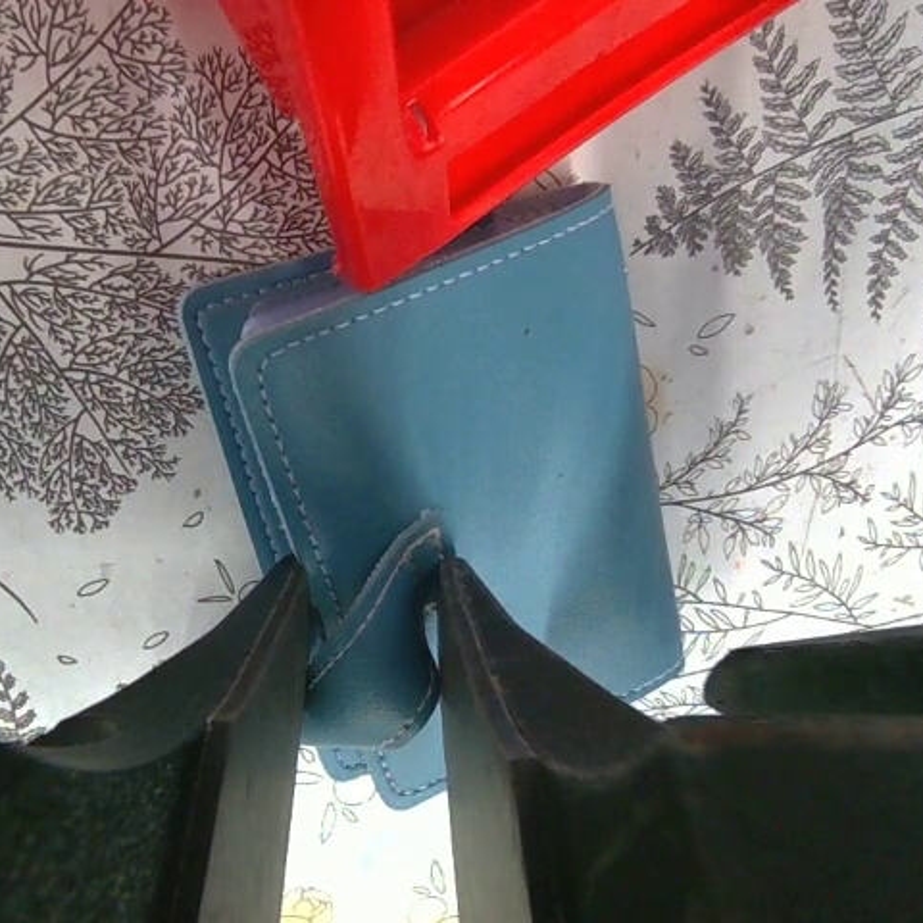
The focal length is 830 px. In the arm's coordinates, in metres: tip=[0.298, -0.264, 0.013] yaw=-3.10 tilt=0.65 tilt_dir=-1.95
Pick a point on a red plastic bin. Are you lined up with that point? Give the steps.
Red plastic bin: at (447, 95)
Spot straight below the gripper: (374, 574)
Error right in the picture ≈ -0.002 m
Error up in the picture ≈ 0.074 m
Picture right, in the arm's axes = (cos(yaw), sin(yaw)) = (cos(-3.10), sin(-3.10)) = (-0.999, -0.042)
Picture up, in the arm's axes = (-sin(yaw), cos(yaw)) = (0.042, -0.999)
Move = error right · picture right + error up · picture up = -0.002 · (-0.999, -0.042) + 0.074 · (0.042, -0.999) = (0.005, -0.074) m
Goal = tip + move = (0.298, -0.264) + (0.005, -0.074) = (0.303, -0.338) m
Distance to move = √(0.005² + (-0.074)²) = 0.074 m
Lined up (within 0.02 m)? 0.074 ≥ 0.02, so no
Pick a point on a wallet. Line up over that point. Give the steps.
Wallet: at (425, 404)
Spot straight below the gripper: (374, 574)
Error right in the picture ≈ 0.004 m
Error up in the picture ≈ 0.033 m
Picture right, in the arm's axes = (cos(yaw), sin(yaw)) = (cos(-3.10), sin(-3.10)) = (-0.999, -0.042)
Picture up, in the arm's axes = (-sin(yaw), cos(yaw)) = (0.042, -0.999)
Move = error right · picture right + error up · picture up = 0.004 · (-0.999, -0.042) + 0.033 · (0.042, -0.999) = (-0.003, -0.033) m
Goal = tip + move = (0.298, -0.264) + (-0.003, -0.033) = (0.295, -0.297) m
Distance to move = √((-0.003)² + (-0.033)²) = 0.033 m
Lined up before the move (within 0.02 m)? 0.033 ≥ 0.02, so no
